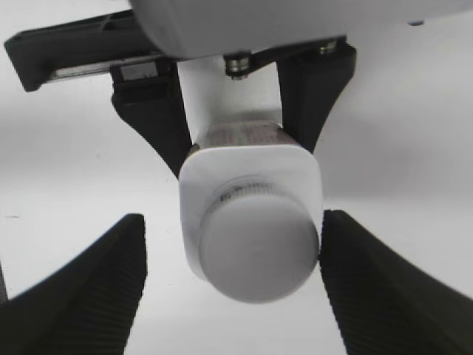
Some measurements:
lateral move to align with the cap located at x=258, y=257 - 0.7 cm right
